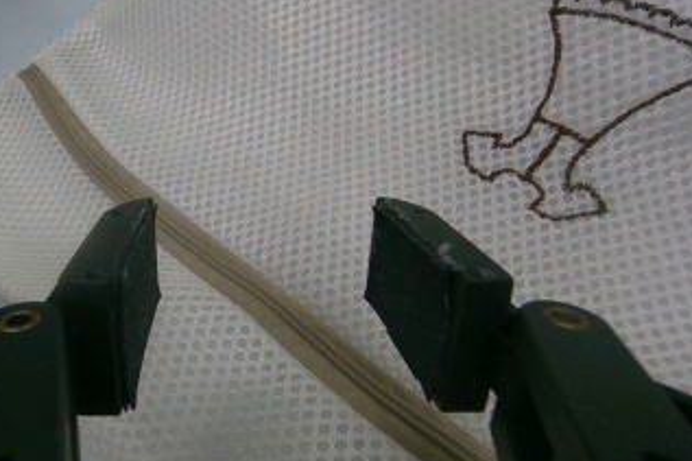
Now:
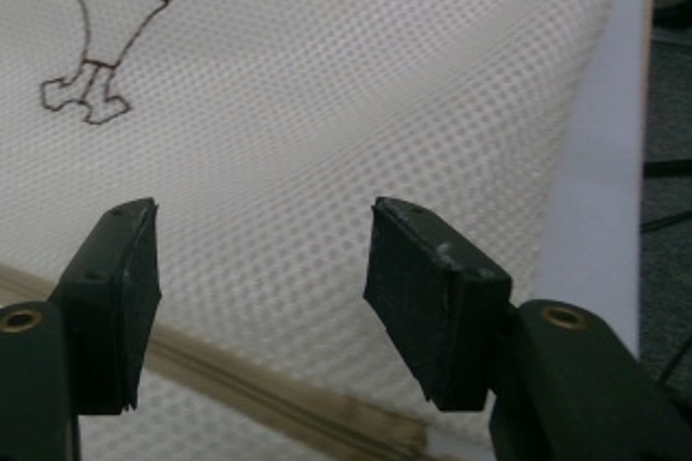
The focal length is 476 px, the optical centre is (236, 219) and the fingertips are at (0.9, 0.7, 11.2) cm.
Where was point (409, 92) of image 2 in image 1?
out of view
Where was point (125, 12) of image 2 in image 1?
[637, 67]
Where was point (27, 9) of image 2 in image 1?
[465, 25]
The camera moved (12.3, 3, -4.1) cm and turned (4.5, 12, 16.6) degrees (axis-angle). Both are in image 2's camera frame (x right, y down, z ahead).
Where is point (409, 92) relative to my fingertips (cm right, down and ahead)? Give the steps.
Same point in image 1: out of view, so can't triangulate
Depth ≈ 18.0 cm
Right of the camera = (x − centre x) × depth / focal length = (409 − 236) × 18.0 / 476 = 6.5 cm
Down from the camera = (y − centre y) × depth / focal length = (92 − 219) × 18.0 / 476 = -4.8 cm
From the fingertips = (right, down, depth) − fingertips = (6.5, -4.8, 18.0) − (0.9, 0.7, 11.2) = (5.6, -5.5, 6.8) cm
Would closing now pinch that exact spot? no
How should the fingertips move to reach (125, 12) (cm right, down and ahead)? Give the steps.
Same point in image 1: (637, 67)
Lens distortion: small
Without the rotation = (637, 67) rotated by (-4.5, -12, -16.6) degrees = (440, 44)
Disparity in x = 440 − 125 = 315 px
Pixels from centre = 440 − 236 = 204 px
Depth = (focal length × move right − pixels from centre × move ahead) / disparity = (476 × 12.3 − 204 × (-4.1)) / 315 = (5854.8 − (-836.4)) / 315 = 6691.2 / 315 = 21.2 cm
Right of the camera = (x − centre x) × depth / focal length = (125 − 236) × 21.2 / 476 = -4.9 cm
Down from the camera = (y − centre y) × depth / focal length = (12 − 219) × 21.2 / 476 = -9.2 cm
From the fingertips = (right, down, depth) − fingertips = (-4.9, -9.2, 21.2) − (0.9, 0.7, 11.2) = (-5.8, -9.9, 10.0) cm
Would closing now pinch that exact spot? no
